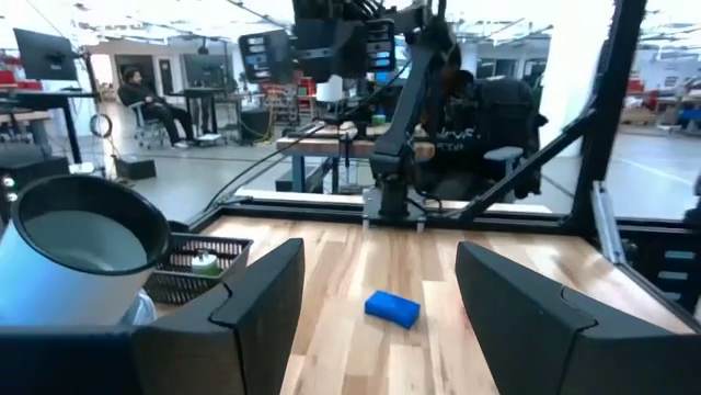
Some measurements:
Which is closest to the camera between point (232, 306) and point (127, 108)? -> Of point (232, 306) and point (127, 108), the one in front from the camera's view is point (232, 306).
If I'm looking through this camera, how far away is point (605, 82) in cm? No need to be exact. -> From the viewpoint of this photo, point (605, 82) is 59 centimetres away.
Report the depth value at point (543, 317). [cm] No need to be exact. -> Along the camera's viewing axis, point (543, 317) is 7 centimetres out.
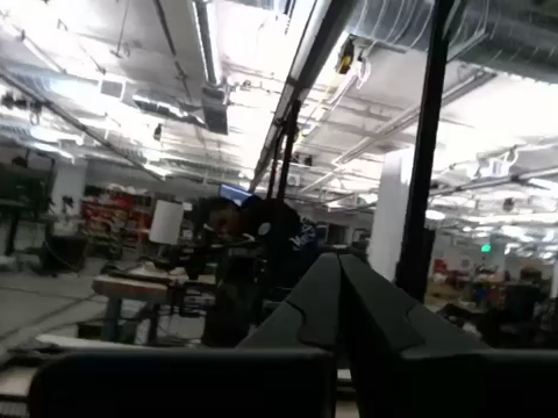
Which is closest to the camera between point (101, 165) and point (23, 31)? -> Of point (101, 165) and point (23, 31), the one in front from the camera's view is point (23, 31).
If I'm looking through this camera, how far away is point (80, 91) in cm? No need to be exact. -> From the viewpoint of this photo, point (80, 91) is 399 centimetres away.
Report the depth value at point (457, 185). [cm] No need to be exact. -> Along the camera's viewing axis, point (457, 185) is 427 centimetres out.
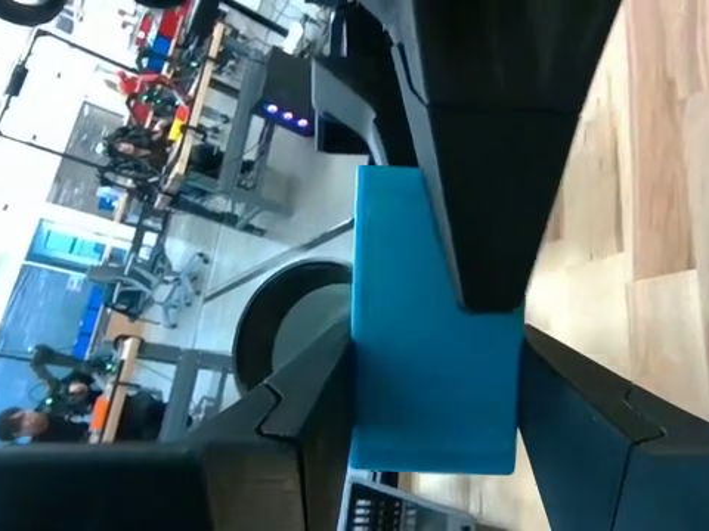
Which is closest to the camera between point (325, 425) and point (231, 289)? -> Of point (325, 425) and point (231, 289), the one in front from the camera's view is point (325, 425).
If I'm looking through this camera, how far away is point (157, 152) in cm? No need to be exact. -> From the viewpoint of this photo, point (157, 152) is 329 centimetres away.
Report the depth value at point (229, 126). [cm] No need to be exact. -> Along the camera's viewing axis, point (229, 126) is 334 centimetres out.
